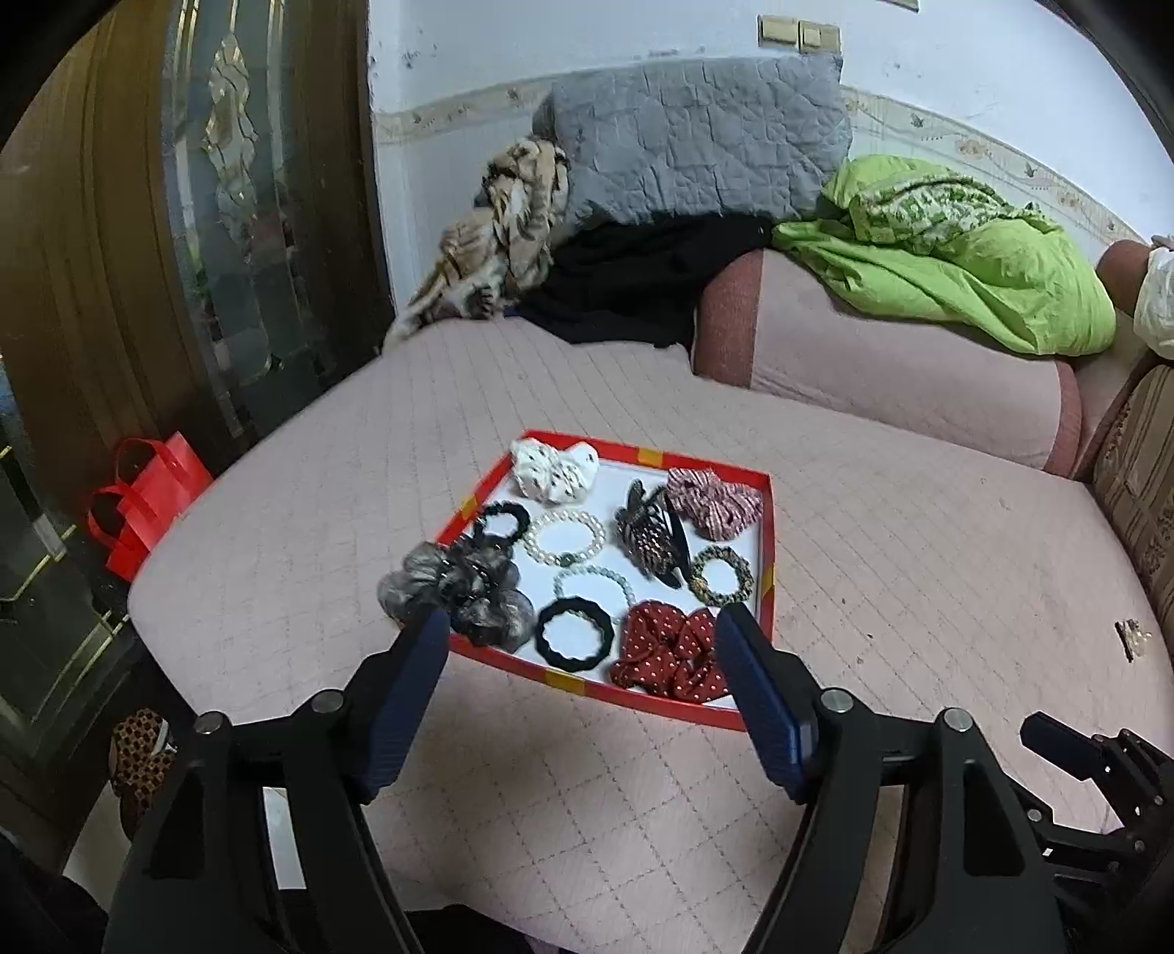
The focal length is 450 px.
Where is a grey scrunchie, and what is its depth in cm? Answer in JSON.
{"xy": [459, 591], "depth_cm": 27.5}
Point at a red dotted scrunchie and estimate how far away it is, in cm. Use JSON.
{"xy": [672, 650], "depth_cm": 28.5}
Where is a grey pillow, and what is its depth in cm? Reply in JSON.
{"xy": [690, 133], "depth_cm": 59.4}
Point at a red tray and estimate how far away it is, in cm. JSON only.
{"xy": [764, 580], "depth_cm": 34.0}
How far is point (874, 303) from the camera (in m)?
0.53
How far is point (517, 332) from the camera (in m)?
0.77
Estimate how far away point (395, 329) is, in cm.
82.7
